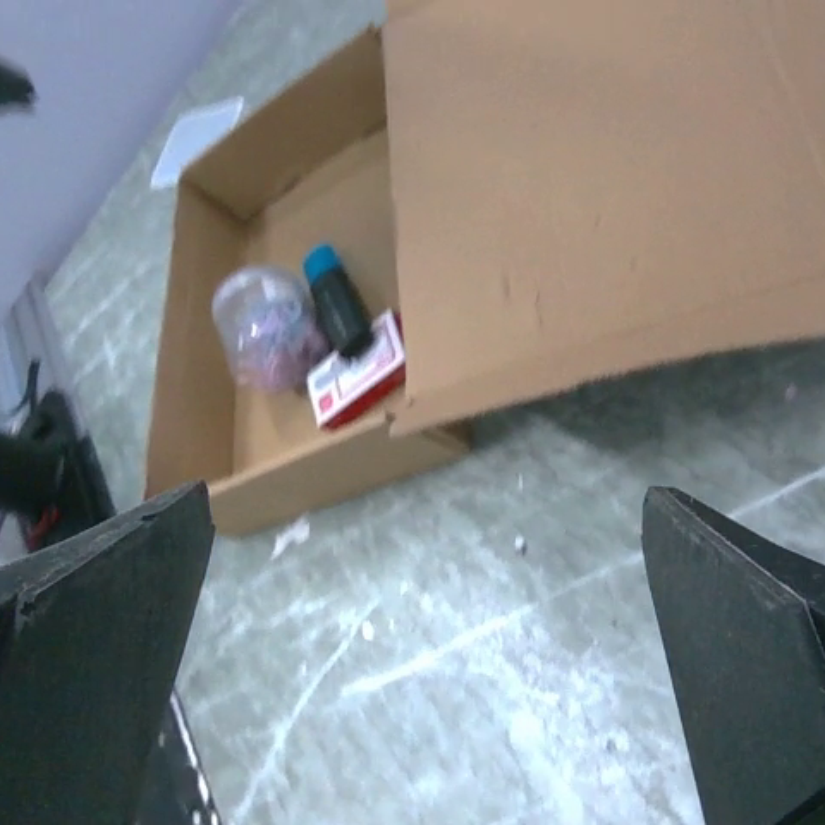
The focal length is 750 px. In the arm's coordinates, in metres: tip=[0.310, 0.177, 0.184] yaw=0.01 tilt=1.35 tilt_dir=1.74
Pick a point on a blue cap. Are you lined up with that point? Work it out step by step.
Blue cap: at (323, 262)
Spot straight below the gripper: (713, 618)
Offset right in the picture: about -0.203 m
Offset up in the picture: about 0.230 m
Picture right, in the arm's axes = (cos(yaw), sin(yaw)) = (cos(0.01), sin(0.01)) = (1.000, 0.010)
Picture up, in the arm's axes = (-sin(yaw), cos(yaw)) = (-0.010, 1.000)
Move = offset right * picture right + offset up * picture up = -0.203 * (1.000, 0.010) + 0.230 * (-0.010, 1.000) = (-0.205, 0.228) m
New position = tip + move = (0.310, 0.177) + (-0.205, 0.228) = (0.105, 0.405) m
Length of the move = sqrt((-0.205)^2 + 0.228^2) = 0.307 m
Lined up (within 0.02 m)? 0.307 >= 0.02, so no
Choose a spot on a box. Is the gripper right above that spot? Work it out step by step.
Box: at (617, 188)
Spot straight below the gripper: (713, 618)
Offset right in the picture: about -0.001 m
Offset up in the picture: about 0.172 m
Picture right, in the arm's axes = (cos(yaw), sin(yaw)) = (cos(0.01), sin(0.01)) = (1.000, 0.010)
Picture up, in the arm's axes = (-sin(yaw), cos(yaw)) = (-0.010, 1.000)
Move = offset right * picture right + offset up * picture up = -0.001 * (1.000, 0.010) + 0.172 * (-0.010, 1.000) = (-0.003, 0.172) m
New position = tip + move = (0.310, 0.177) + (-0.003, 0.172) = (0.307, 0.349) m
Length of the move = sqrt((-0.003)^2 + 0.172^2) = 0.172 m
Lined up (within 0.02 m)? 0.172 >= 0.02, so no
